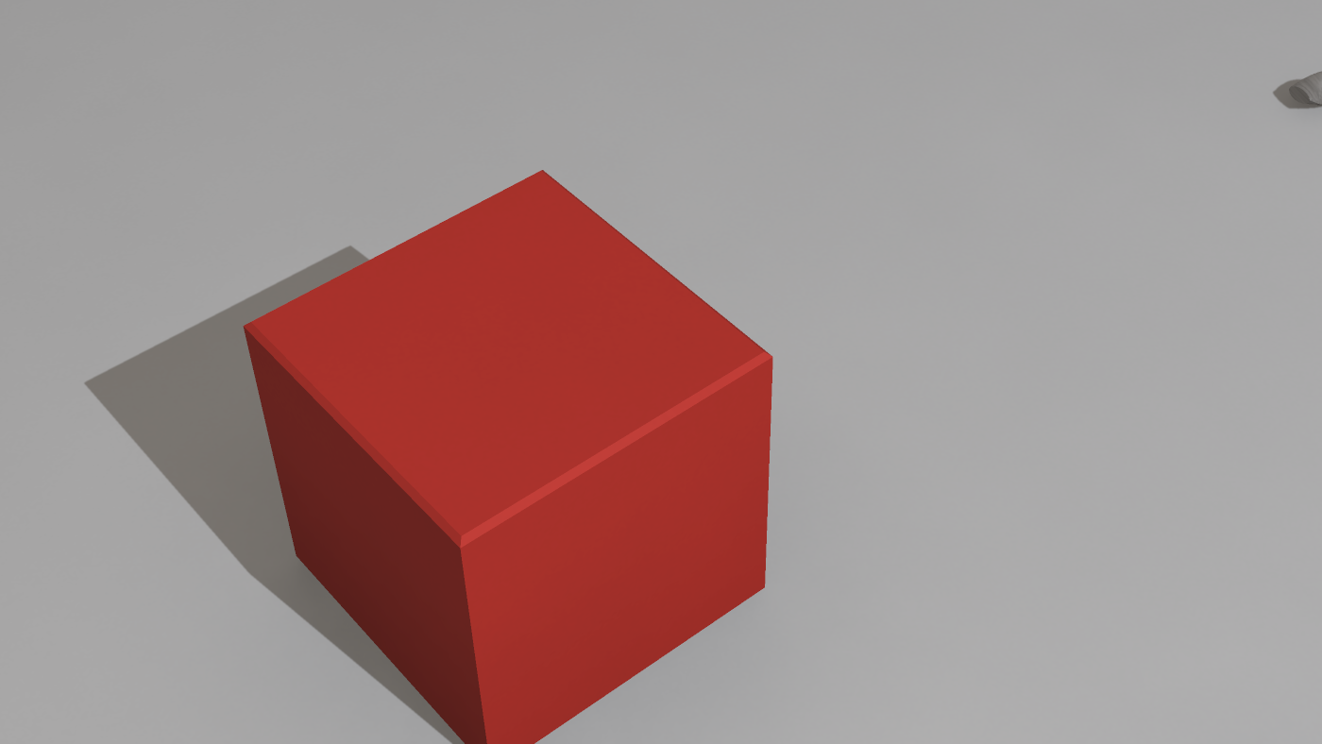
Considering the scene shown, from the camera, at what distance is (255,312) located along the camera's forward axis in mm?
349

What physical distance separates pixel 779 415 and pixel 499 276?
6.9 centimetres

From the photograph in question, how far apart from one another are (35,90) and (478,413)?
0.179 meters

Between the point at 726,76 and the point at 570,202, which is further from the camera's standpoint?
the point at 726,76

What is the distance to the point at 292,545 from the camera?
1.023ft

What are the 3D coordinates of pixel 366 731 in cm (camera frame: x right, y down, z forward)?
(-4.3, 5.2, 28.7)

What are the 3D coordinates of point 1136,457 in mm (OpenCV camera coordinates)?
(77, 14, 322)

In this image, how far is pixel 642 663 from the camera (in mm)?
292

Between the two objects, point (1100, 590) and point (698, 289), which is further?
point (698, 289)

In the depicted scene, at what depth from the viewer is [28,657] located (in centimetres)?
29.7

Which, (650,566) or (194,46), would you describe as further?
(194,46)

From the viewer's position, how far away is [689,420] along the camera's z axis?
26.3 centimetres

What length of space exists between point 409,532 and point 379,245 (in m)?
0.113

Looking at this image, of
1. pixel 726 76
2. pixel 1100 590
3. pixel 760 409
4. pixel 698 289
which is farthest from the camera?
pixel 726 76

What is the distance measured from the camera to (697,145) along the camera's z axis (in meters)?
0.379

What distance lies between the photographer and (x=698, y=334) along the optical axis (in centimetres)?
27.0

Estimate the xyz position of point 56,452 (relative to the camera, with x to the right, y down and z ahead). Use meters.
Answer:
(-0.099, 0.013, 0.326)

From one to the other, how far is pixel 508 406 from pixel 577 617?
1.28 inches

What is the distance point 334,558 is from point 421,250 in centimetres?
4.8

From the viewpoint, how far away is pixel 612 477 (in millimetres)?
259

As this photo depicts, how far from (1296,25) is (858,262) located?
0.117 m

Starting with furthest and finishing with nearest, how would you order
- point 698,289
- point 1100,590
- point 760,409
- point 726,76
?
point 726,76 > point 698,289 > point 1100,590 > point 760,409

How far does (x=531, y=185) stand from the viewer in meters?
0.292
